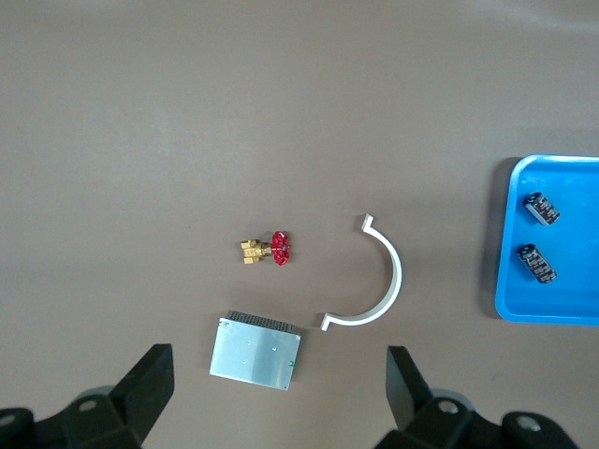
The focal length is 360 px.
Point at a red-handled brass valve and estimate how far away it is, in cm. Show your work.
Pixel: (255, 250)
Edges: (242, 248), (289, 248)
Apparent span = 289 - 242 = 47 px
Real span ≈ 7.3 cm
Depth = focal length × real span / apparent span = 360 × 7.3 / 47 = 55.9 cm
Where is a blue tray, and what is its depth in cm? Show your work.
Pixel: (566, 178)
Edges: (547, 155), (547, 323)
Apparent span = 323 - 155 = 168 px
Real span ≈ 26.2 cm
Depth = focal length × real span / apparent span = 360 × 26.2 / 168 = 56.1 cm
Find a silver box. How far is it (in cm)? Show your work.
Pixel: (256, 348)
Edges: (215, 341), (294, 358)
Apparent span = √((294 - 215)² + (358 - 341)²) = 81 px
Real span ≈ 12.8 cm
Depth = focal length × real span / apparent span = 360 × 12.8 / 81 = 56.9 cm
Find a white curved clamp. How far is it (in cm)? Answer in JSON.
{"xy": [381, 308], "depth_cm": 57.4}
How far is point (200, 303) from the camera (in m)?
0.595
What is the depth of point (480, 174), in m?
0.567
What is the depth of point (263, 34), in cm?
53.7
